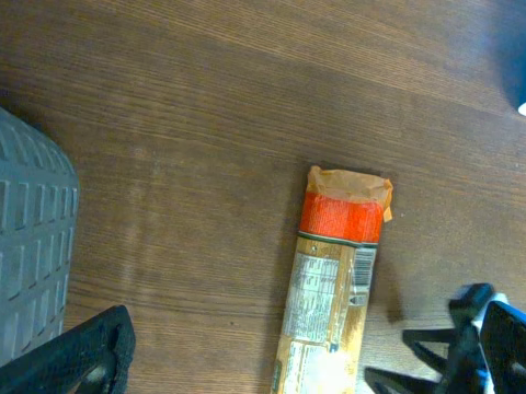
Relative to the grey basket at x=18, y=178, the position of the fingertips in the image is lower.
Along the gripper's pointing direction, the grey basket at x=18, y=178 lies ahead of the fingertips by 10.2 centimetres.
